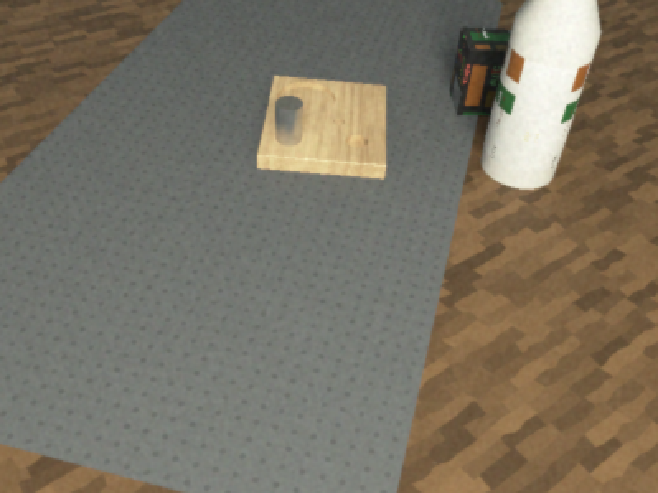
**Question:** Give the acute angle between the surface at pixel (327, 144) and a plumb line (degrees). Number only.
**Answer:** 90

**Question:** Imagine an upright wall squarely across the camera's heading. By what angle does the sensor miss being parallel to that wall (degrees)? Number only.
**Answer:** 43

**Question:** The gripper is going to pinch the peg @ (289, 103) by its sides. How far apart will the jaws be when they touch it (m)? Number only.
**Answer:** 0.019

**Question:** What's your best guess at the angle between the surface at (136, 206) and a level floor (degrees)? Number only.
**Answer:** 0

